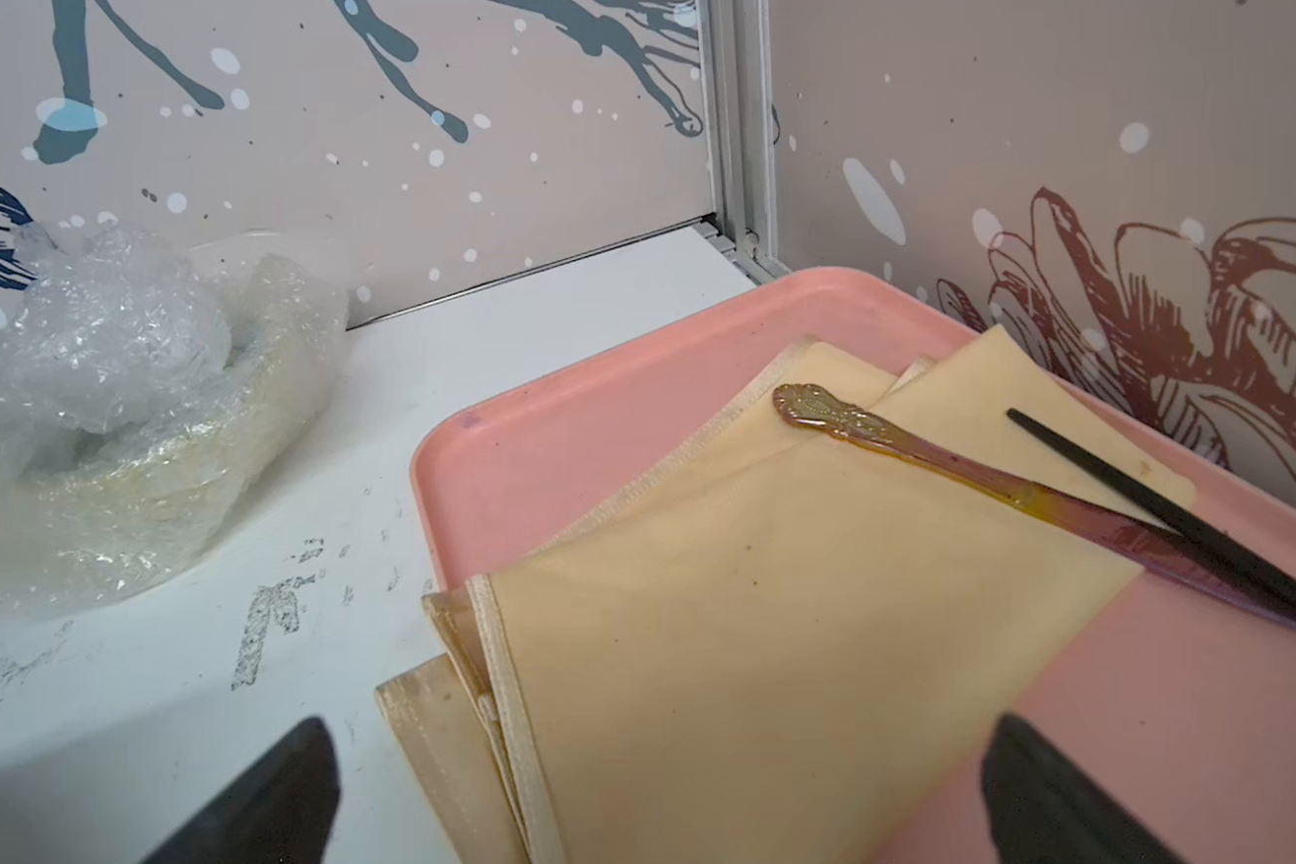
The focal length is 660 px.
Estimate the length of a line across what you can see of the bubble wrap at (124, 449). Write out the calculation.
Physical size ≈ 12.1 cm
Opposite edges: (6, 329), (210, 537)
Size in pixels = sqrt((210 - 6)^2 + (537 - 329)^2) = 291 px
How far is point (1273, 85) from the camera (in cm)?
20.4
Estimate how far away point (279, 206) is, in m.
0.440
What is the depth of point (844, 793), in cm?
17.4
